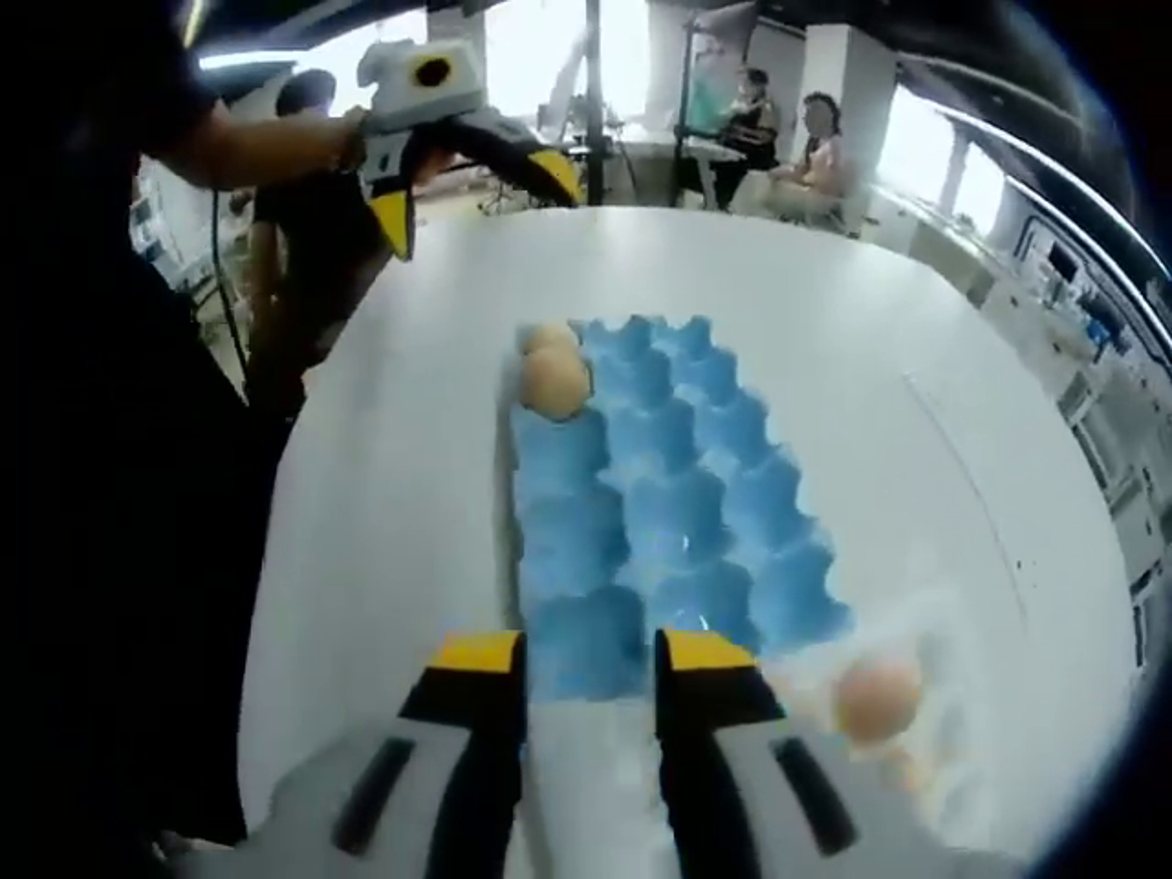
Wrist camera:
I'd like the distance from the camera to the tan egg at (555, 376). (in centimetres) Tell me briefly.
Measured from the camera, the tan egg at (555, 376) is 19.7cm away.

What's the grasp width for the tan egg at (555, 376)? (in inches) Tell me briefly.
To fit around the tan egg at (555, 376), the fingers should spread 1.4in.

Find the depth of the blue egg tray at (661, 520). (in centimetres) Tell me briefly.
The camera is separated from the blue egg tray at (661, 520) by 17.6cm.

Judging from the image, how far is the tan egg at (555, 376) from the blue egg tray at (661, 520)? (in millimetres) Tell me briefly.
distance from the tan egg at (555, 376) to the blue egg tray at (661, 520) is roughly 90mm

